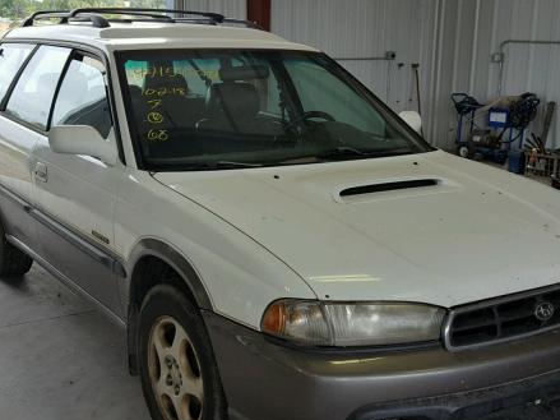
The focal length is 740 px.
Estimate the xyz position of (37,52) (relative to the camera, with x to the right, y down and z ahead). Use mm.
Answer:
(-1337, -866, 4138)

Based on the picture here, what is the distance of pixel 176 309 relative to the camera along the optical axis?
99.7 inches

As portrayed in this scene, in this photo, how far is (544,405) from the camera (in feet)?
7.64

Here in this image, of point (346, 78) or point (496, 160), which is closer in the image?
point (346, 78)

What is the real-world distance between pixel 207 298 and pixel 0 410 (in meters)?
1.42

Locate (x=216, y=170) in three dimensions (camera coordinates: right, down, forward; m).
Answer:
(-0.25, -0.15, 2.85)

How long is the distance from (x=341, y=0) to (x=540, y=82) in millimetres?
3089

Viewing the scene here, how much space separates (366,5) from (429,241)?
9.42 m

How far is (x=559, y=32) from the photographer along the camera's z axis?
9.84 m

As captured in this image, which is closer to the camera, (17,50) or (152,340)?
(152,340)

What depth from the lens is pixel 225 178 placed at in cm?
277

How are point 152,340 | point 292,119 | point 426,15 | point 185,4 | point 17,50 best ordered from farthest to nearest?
1. point 426,15
2. point 185,4
3. point 17,50
4. point 292,119
5. point 152,340

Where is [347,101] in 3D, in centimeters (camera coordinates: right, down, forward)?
(34, -54, 366)

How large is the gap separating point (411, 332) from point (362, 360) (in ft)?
0.56

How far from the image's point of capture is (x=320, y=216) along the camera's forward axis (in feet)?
8.04

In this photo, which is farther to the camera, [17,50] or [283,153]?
[17,50]

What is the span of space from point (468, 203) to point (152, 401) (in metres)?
1.42

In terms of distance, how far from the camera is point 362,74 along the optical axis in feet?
37.3

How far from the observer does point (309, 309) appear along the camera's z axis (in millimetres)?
2070

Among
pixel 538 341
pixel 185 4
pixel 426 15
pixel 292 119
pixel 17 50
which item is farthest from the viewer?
pixel 426 15

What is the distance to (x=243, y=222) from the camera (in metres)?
2.37

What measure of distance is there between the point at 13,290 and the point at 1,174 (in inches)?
33.2

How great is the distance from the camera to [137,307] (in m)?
2.89
